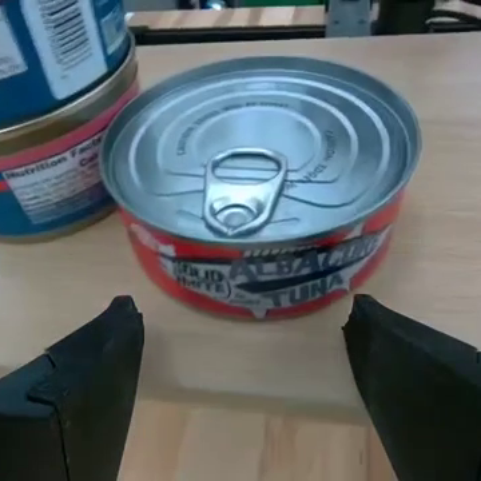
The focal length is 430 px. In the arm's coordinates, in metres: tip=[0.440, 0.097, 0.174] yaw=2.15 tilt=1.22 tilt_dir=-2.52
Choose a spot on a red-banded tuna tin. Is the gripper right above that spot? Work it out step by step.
Red-banded tuna tin: pixel (262, 201)
Spot straight below the gripper: (242, 320)
Offset right in the picture ≈ 0.008 m
Offset up in the picture ≈ 0.015 m
Picture right, in the arm's axes = (cos(yaw), sin(yaw)) = (cos(2.15), sin(2.15)) = (-0.547, 0.837)
Picture up, in the arm's axes = (-sin(yaw), cos(yaw)) = (-0.837, -0.547)
Move = offset right × picture right + offset up × picture up = 0.008 × (-0.547, 0.837) + 0.015 × (-0.837, -0.547) = (-0.017, -0.002) m
New position = tip + move = (0.440, 0.097) + (-0.017, -0.002) = (0.423, 0.095) m
Distance to move = √((-0.017)² + (-0.002)²) = 0.017 m
Lined up (within 0.02 m)? 0.017 < 0.02, so yes
